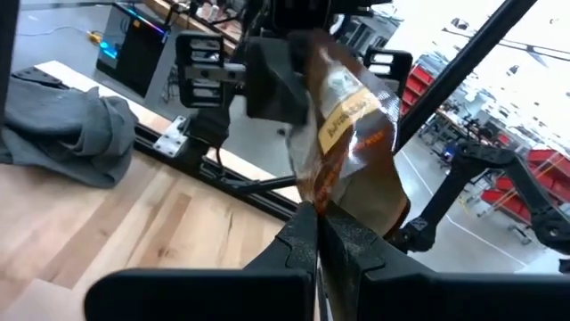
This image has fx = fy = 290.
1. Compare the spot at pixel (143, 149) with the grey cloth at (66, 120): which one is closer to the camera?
the grey cloth at (66, 120)
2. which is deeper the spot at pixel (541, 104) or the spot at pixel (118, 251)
the spot at pixel (541, 104)
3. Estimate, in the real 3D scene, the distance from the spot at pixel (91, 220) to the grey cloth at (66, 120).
18.6 centimetres
